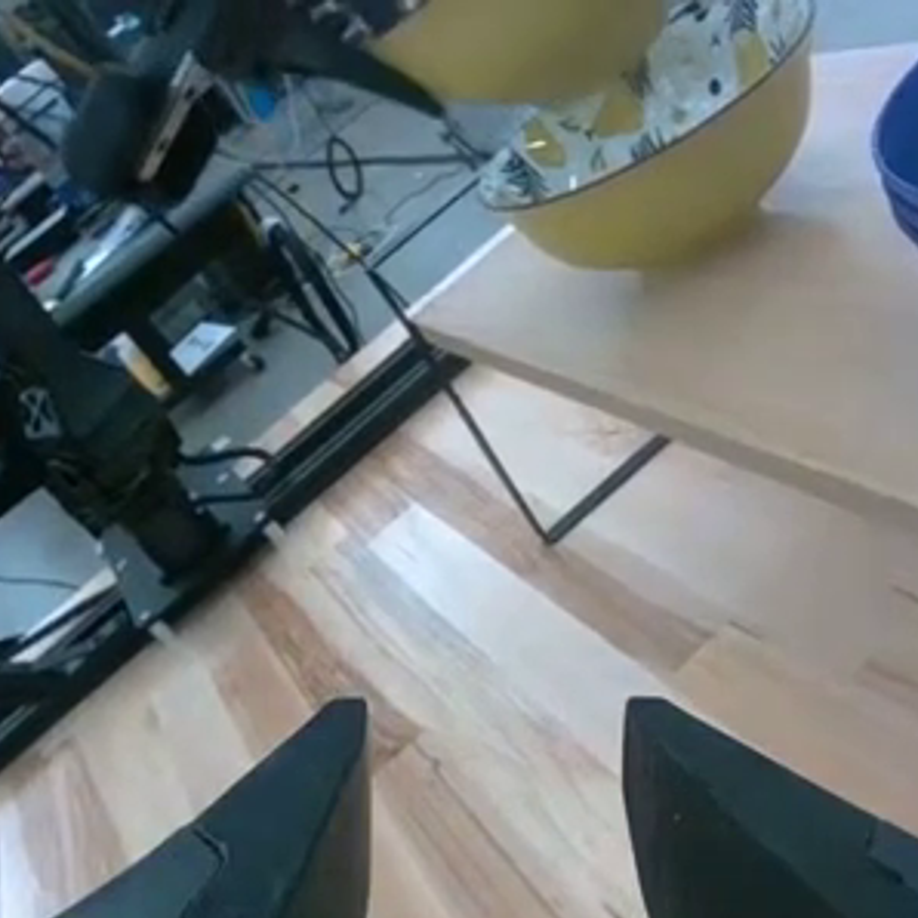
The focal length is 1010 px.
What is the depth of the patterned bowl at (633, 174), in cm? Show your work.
Real size ~ 6.3 cm
Edge pixels: (628, 74), (739, 226)
Size in the image = sqrt((739 - 628)**2 + (226 - 74)**2) = 188 px
Distance from the camera = focal length * real size / size in the image = 1010 * 6.3 / 188 = 33.8 cm
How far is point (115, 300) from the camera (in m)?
1.150
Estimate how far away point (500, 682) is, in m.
0.484
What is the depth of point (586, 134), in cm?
32.6
